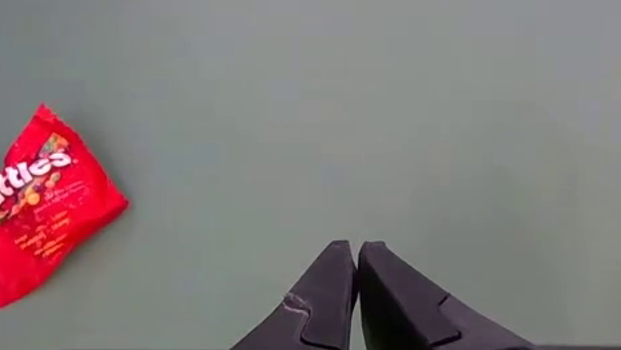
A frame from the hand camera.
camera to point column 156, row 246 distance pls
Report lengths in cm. About 20 cm.
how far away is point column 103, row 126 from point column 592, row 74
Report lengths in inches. It comes to 9 in.
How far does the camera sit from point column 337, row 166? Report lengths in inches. It's 8 in away.
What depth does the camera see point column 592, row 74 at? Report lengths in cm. It's roughly 18 cm from the lens.
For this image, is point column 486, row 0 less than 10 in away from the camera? yes
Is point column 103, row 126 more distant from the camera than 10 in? no
